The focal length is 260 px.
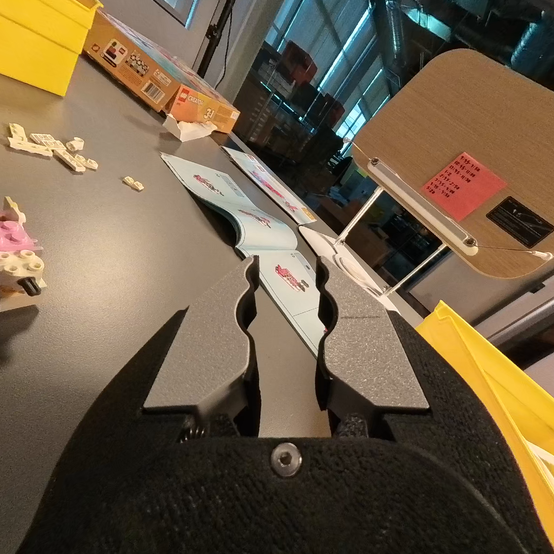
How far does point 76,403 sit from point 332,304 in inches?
4.82

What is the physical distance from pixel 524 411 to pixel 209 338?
1.234ft

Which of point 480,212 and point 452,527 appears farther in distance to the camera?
point 480,212

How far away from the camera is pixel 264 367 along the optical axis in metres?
0.197

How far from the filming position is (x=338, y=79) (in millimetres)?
4709

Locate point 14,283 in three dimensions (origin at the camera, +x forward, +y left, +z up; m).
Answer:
(0.121, 0.117, -0.003)

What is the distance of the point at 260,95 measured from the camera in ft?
11.547

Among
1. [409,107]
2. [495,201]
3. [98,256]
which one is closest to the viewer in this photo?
[98,256]

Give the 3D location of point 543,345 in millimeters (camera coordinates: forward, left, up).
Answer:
(2079, -2283, -600)

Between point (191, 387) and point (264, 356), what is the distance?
142 mm

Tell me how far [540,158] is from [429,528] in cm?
49.5

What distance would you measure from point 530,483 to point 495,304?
4.262 meters

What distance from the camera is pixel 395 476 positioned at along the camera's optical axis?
4.6cm

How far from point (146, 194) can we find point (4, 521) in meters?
0.249

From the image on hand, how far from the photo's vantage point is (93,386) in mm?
127

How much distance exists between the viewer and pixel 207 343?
0.081 m

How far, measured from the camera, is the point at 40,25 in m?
0.251

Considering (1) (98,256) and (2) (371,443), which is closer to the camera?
(2) (371,443)

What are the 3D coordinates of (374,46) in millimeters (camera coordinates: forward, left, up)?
(4551, -1725, 4045)

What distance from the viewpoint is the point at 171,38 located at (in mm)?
2806

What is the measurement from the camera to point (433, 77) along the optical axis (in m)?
0.417

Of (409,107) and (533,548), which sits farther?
(409,107)

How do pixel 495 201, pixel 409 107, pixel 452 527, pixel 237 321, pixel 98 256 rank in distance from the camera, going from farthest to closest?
pixel 409 107
pixel 495 201
pixel 98 256
pixel 237 321
pixel 452 527
